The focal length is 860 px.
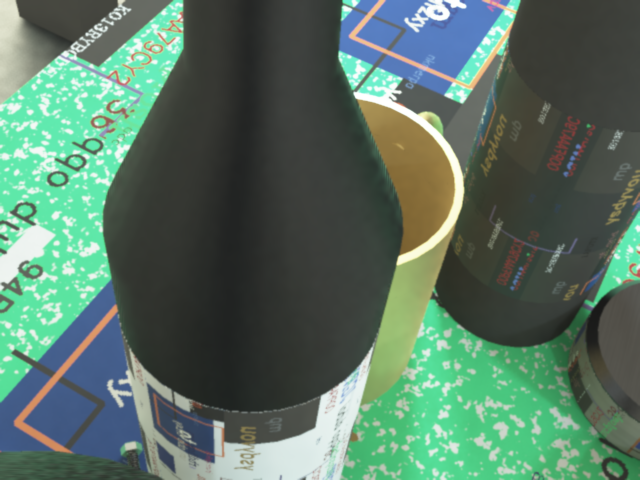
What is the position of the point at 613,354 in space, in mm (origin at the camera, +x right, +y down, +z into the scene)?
(130, 51, 380)

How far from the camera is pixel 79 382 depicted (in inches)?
15.28

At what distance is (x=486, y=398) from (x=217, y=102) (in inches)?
10.69

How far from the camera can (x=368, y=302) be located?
0.205 metres

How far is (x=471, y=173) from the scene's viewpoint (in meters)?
0.370

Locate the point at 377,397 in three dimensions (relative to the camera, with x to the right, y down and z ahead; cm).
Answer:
(2.7, 7.3, 39.6)

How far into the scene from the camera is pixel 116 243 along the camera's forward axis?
0.202 meters

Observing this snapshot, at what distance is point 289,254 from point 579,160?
168 mm

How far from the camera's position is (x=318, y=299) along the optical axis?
19.4cm

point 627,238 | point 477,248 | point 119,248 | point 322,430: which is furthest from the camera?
point 627,238

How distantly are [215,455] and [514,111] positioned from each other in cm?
16.8

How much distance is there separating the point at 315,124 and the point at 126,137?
327 mm

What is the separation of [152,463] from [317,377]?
0.330 ft

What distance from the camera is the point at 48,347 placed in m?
0.398

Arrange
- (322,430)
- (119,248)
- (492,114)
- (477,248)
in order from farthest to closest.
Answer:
(477,248), (492,114), (322,430), (119,248)

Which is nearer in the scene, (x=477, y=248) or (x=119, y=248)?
(x=119, y=248)

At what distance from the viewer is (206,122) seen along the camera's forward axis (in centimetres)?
17.1

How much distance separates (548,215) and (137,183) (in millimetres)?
199

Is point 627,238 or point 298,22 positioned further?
point 627,238

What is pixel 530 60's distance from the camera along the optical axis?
0.304m

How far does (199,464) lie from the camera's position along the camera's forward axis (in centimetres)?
25.7

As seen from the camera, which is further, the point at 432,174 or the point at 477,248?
the point at 477,248

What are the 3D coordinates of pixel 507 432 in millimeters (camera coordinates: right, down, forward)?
(85, 88, 391)
